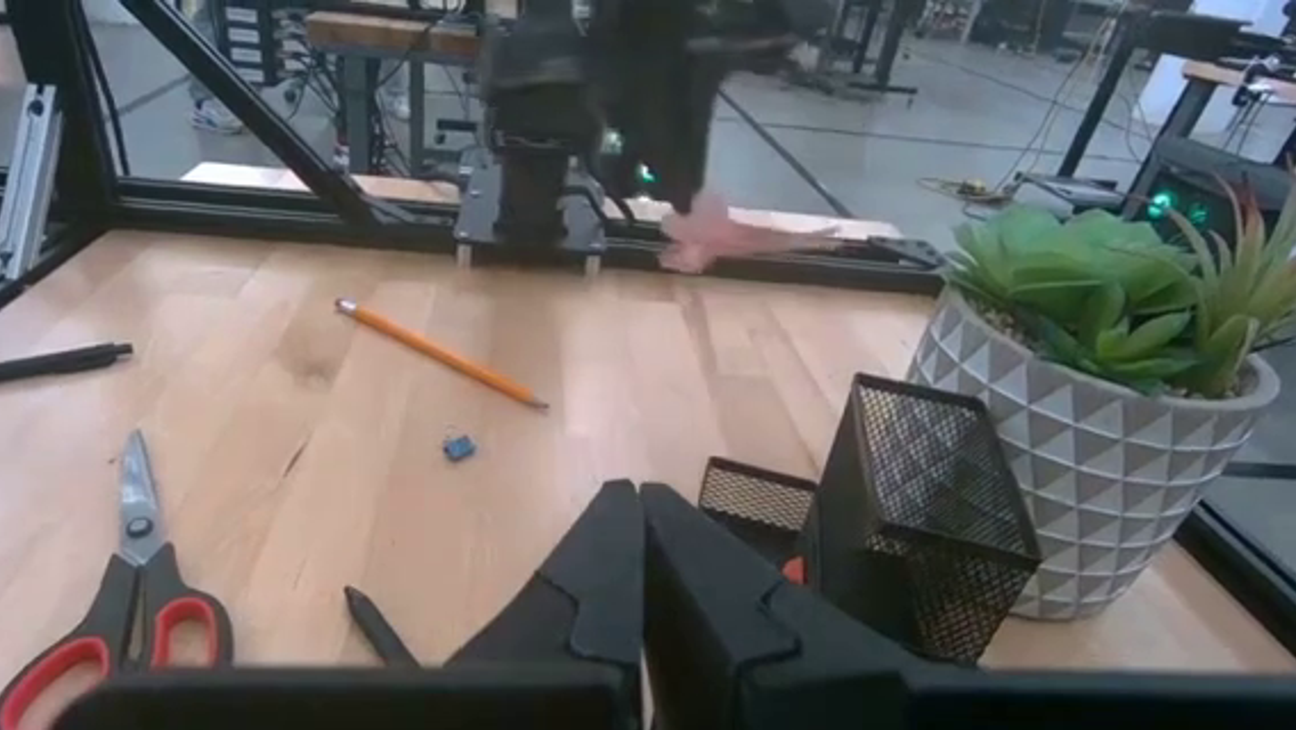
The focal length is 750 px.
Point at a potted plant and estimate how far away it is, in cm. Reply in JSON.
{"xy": [1100, 327], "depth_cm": 29.5}
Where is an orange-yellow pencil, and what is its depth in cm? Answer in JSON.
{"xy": [375, 320], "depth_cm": 50.9}
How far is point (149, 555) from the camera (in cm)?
31.2
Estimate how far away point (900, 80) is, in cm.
462.3
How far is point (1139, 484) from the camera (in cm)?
29.1
